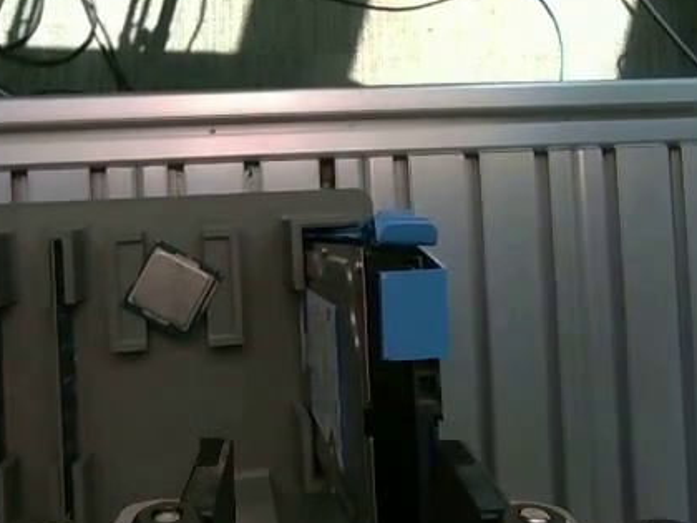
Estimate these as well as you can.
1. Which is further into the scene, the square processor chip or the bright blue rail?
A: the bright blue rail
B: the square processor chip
B
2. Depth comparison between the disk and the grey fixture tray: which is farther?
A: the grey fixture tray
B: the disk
A
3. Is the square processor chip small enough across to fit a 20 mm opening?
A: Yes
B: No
B
